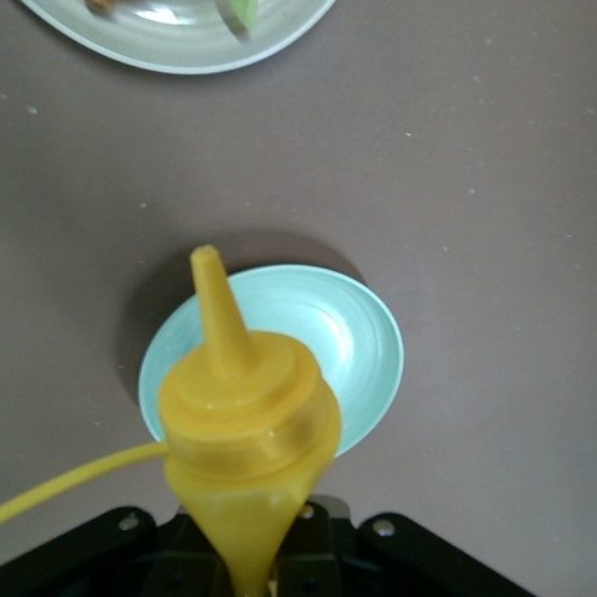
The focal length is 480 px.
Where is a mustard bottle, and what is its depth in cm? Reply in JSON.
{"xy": [248, 404], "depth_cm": 10.1}
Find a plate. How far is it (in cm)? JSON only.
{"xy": [317, 305], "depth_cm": 35.7}
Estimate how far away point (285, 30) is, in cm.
25.5
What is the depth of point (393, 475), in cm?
48.8
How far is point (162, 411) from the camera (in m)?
0.104
